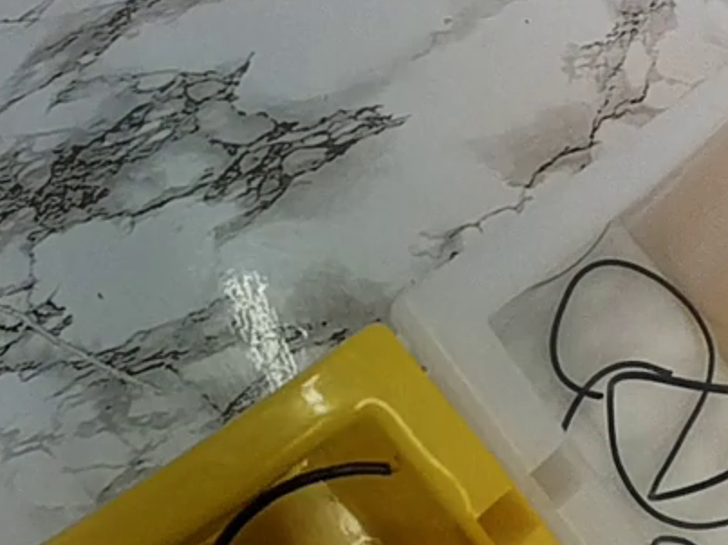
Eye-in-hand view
(1) So how far away from us is the point at (201, 260) in this picture? Roughly is fine.
Solution: 171 millimeters
(2) which is nearer, the point at (0, 33) or the point at (494, 414)
Solution: the point at (494, 414)
(3) I want to know how far the point at (380, 441) is from the camera. Roughly is fine.
Solution: 85 millimeters
(4) Is it the case that the point at (331, 55) lies farther from the camera than the point at (172, 417)?
Solution: yes
